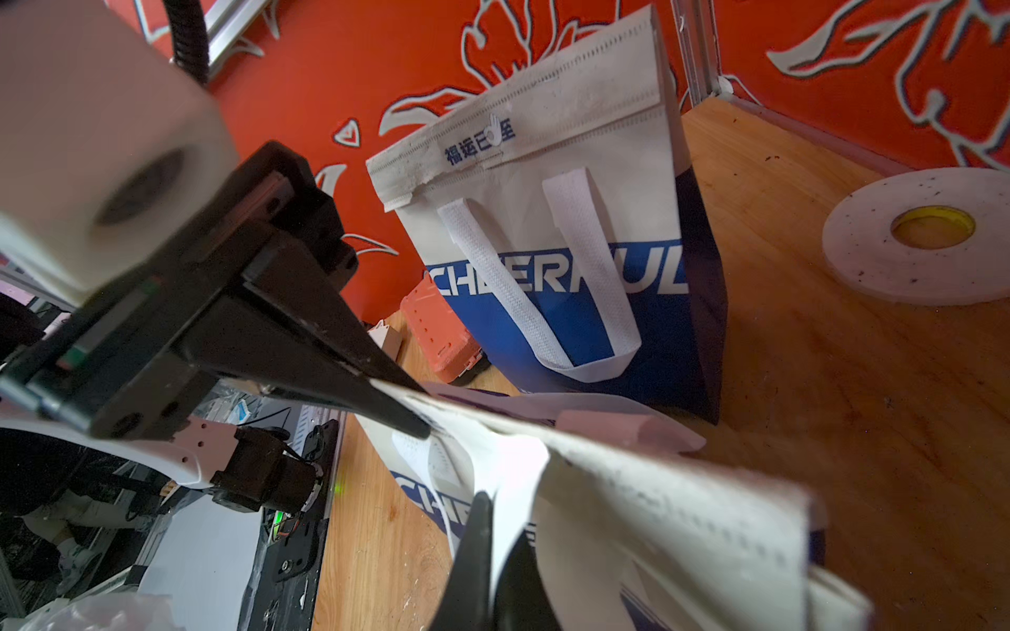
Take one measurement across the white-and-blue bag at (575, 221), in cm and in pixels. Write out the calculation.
Actual size ≈ 22.3 cm
Edge pixels: (505, 81), (666, 404)
Size in pixels = √((666 − 505)² + (404 − 81)²) = 361 px
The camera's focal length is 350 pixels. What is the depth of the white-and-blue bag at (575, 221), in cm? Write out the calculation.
Distance = focal length × actual size / size in pixels = 350 × 22.3 / 361 = 21.6 cm
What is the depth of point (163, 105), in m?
0.052
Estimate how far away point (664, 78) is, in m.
0.147
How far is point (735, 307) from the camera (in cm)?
32.8
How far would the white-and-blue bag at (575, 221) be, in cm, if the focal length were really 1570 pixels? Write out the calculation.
Distance = focal length × actual size / size in pixels = 1570 × 22.3 / 361 = 97.0 cm
